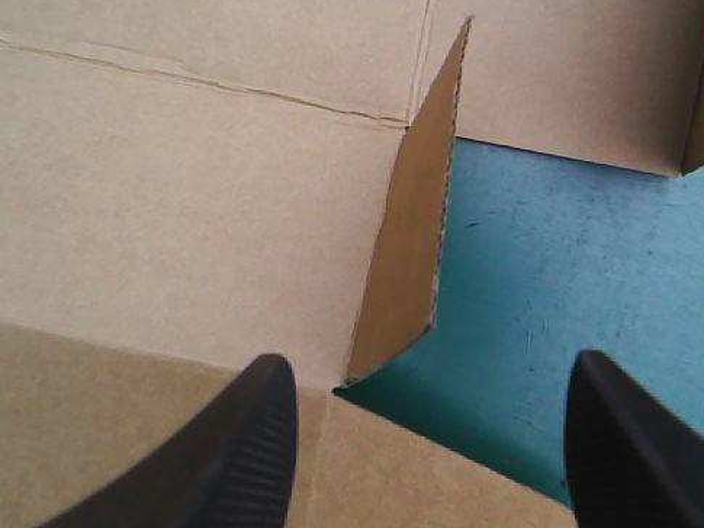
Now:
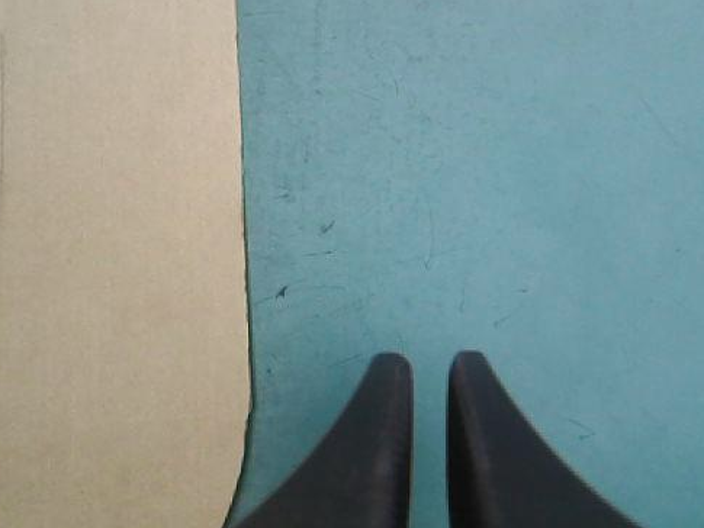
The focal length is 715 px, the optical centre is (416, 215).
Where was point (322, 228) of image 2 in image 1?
hidden
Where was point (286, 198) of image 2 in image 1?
hidden
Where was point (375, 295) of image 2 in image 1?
hidden
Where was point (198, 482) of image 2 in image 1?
out of view
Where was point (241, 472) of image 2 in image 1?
out of view
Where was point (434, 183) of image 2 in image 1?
out of view
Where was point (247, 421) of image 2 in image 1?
out of view
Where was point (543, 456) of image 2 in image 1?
on the gripper
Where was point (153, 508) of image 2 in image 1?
out of view
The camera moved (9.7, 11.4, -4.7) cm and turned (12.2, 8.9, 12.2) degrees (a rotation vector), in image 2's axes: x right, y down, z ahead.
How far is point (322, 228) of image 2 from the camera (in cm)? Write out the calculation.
In image 1: hidden, so can't triangulate
Depth ≈ 30.8 cm
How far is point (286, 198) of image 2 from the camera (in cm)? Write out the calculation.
In image 1: hidden, so can't triangulate
Depth ≈ 30.9 cm
